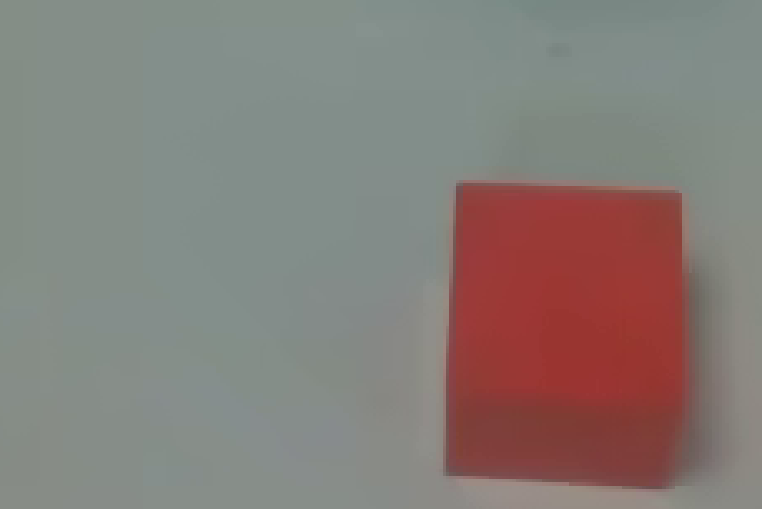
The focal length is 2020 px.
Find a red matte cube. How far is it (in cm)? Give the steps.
Location: (567, 354)
Endpoints: (563, 480), (575, 188)
Size in the image = sqrt((575 - 563)^2 + (480 - 188)^2) = 292 px
Real size: about 5.1 cm
Distance = focal length * real size / size in the image = 2020 * 5.1 / 292 = 35.3 cm
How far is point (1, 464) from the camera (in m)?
0.366
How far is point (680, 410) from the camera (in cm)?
33.8
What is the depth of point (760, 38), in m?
0.420
